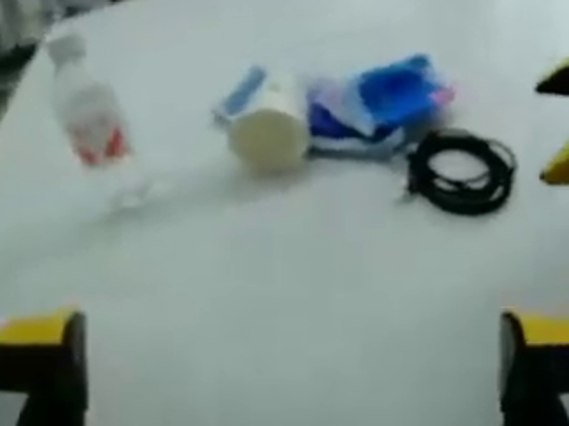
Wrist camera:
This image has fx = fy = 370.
In this image, the depth of point 263,169 is roughly 14 inches.
Point 69,264 lies at roughly 12 inches from the camera.
Point 522,171 is farther from the camera than point 224,365 by 4 inches.
